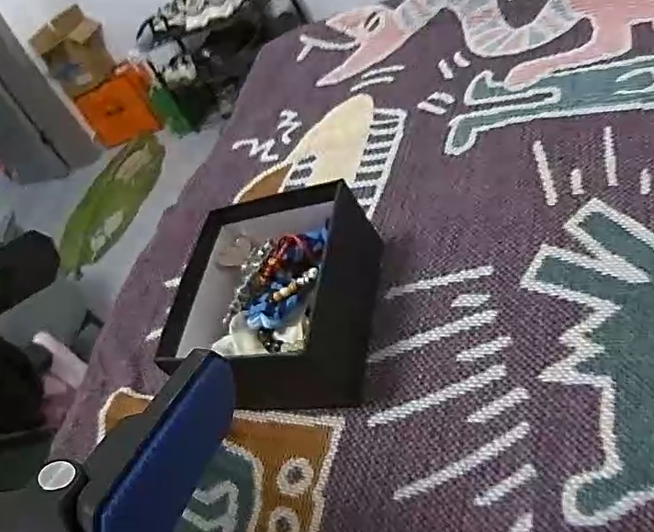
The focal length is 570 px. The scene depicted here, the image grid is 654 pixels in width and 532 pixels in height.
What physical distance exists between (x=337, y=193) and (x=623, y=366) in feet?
0.585

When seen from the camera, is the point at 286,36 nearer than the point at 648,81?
No

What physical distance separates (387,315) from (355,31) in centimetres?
34.3

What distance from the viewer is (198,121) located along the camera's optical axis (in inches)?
90.72

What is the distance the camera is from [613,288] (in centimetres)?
26.4

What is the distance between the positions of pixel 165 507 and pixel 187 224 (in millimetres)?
400

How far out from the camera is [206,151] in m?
2.193

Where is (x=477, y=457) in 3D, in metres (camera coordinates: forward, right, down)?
(0.250, 0.066, 0.091)

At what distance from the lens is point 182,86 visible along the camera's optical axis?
84.86 inches

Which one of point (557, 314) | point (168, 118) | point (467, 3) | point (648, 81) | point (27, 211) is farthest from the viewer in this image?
point (27, 211)

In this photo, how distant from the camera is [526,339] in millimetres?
273

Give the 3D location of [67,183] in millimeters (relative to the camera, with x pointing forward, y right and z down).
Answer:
(2785, -1408, -384)

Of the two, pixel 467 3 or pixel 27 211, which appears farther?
pixel 27 211

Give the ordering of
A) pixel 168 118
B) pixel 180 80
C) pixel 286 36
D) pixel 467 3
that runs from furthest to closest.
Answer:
pixel 168 118
pixel 180 80
pixel 286 36
pixel 467 3

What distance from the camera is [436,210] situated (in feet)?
1.177

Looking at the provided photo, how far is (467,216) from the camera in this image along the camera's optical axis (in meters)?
0.343

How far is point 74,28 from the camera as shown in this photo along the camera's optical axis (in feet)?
7.388

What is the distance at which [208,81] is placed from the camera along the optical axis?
2.108 metres

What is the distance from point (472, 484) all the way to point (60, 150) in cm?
303.0

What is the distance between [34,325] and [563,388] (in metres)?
1.573

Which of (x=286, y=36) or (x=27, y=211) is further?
(x=27, y=211)

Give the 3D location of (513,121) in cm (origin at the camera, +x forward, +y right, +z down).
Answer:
(37.5, 13.0, -10.2)

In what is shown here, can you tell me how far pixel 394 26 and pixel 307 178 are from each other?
19.7 cm
